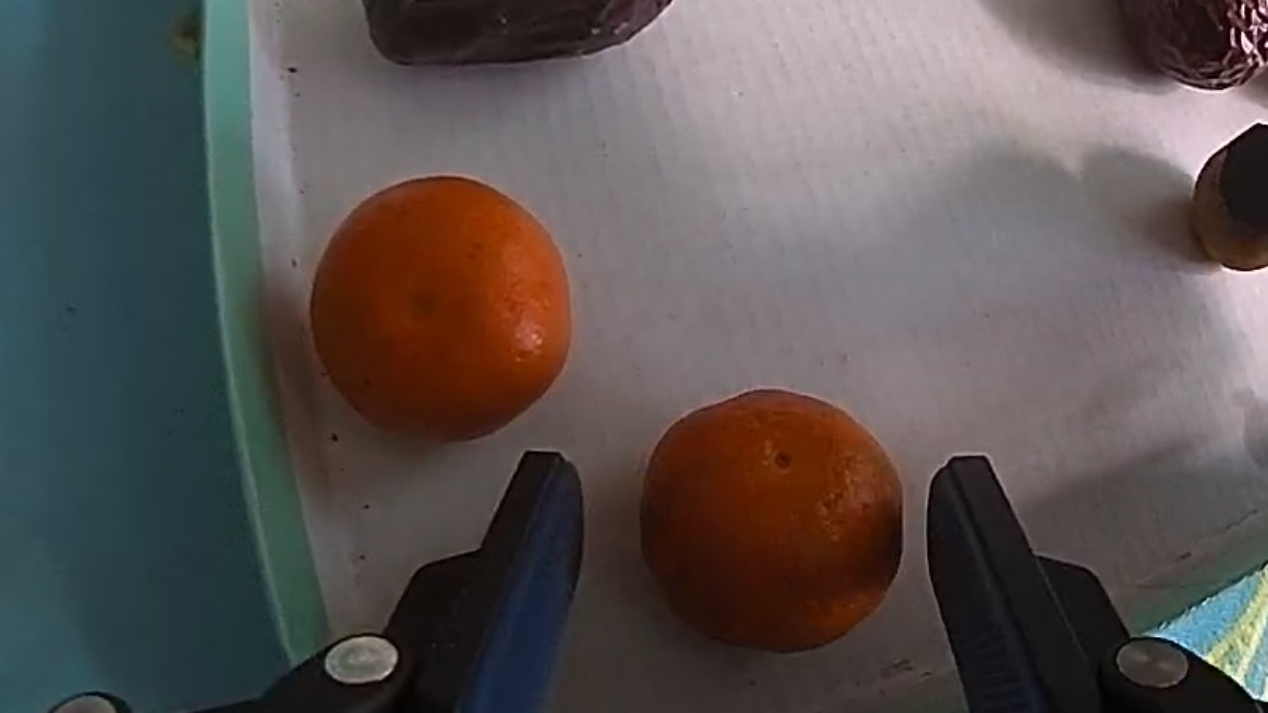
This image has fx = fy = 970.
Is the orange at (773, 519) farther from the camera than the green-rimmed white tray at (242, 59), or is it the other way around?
green-rimmed white tray
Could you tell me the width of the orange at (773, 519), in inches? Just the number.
1.3
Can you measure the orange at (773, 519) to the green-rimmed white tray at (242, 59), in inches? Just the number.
4.1
